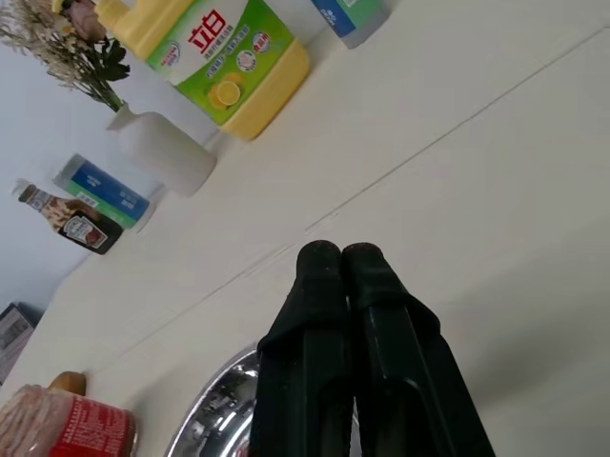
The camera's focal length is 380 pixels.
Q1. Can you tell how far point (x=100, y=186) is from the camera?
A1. 23.1 in or so.

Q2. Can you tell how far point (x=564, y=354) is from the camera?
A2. 4.7 in or so.

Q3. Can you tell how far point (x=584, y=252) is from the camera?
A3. 5.2 in or so.

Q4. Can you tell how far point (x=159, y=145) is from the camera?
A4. 19.1 in or so.

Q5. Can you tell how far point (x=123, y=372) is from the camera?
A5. 13.9 in or so.

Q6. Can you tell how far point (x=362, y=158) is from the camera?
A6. 10.8 in or so.

